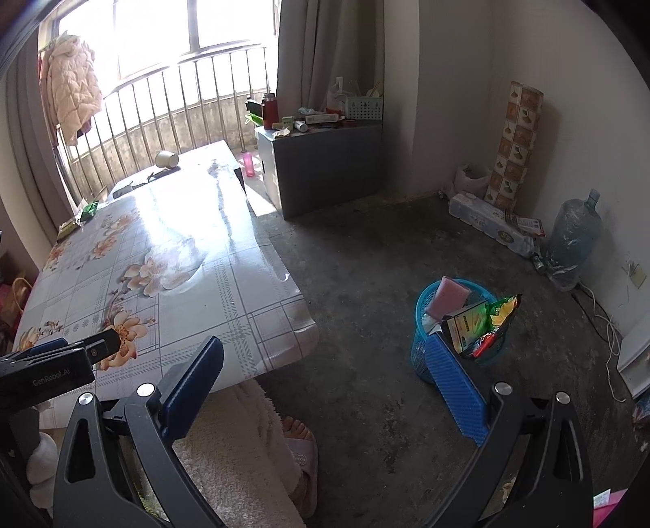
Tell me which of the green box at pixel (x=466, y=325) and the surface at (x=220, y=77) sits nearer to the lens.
The green box at pixel (x=466, y=325)
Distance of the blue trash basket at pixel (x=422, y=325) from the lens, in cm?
57.0cm
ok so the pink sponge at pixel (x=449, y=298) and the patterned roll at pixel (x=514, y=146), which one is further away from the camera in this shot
The patterned roll
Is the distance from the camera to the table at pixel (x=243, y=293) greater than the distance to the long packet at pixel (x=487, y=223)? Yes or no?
No
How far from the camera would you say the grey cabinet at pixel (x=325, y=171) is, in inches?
43.7in
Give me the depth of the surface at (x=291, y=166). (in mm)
1020mm
